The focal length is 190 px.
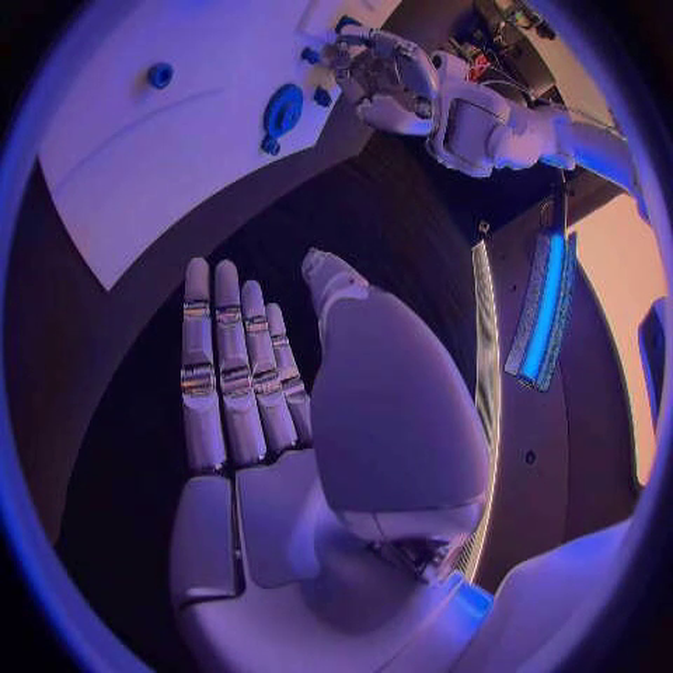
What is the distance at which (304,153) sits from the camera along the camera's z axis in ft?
1.071

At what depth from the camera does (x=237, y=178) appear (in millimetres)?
208

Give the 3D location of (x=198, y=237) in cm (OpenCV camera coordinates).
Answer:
(-19.5, -11.6, 22.7)

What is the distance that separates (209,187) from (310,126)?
0.656ft

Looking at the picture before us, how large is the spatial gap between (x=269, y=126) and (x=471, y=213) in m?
2.801

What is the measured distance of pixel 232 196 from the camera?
0.779 ft

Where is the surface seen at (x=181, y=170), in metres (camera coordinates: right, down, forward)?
(-0.141, -0.126, 0.121)

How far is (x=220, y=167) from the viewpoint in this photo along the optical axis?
16.7 cm

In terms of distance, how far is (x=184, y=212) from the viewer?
0.530ft

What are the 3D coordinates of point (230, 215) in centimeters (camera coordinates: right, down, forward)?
(-16.6, -16.1, 26.7)

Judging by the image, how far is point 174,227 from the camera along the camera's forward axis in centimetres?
16.9

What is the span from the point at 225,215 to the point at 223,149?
0.382 ft

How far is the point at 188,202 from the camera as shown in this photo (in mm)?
158

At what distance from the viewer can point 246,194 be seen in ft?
0.871

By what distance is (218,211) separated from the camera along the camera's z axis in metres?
0.230
